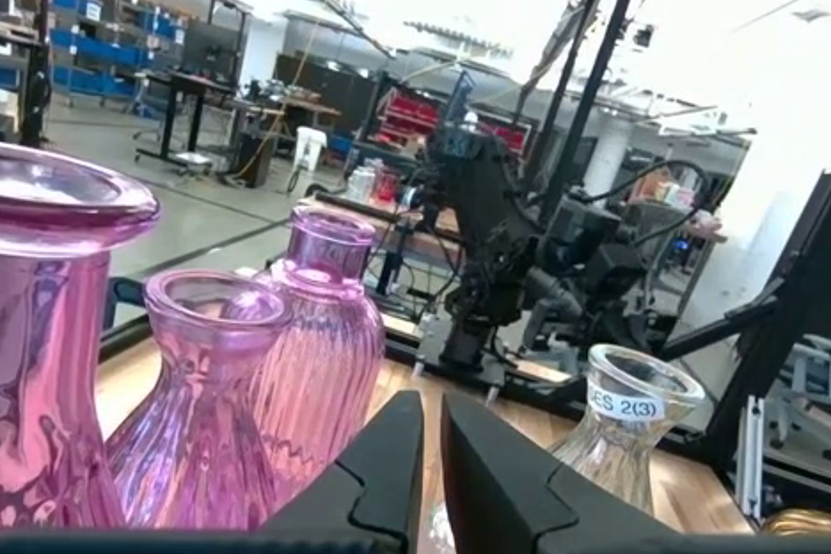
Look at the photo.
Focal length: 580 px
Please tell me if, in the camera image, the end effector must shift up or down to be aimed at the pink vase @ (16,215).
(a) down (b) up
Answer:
b
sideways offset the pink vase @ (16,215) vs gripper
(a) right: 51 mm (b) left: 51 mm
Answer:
b
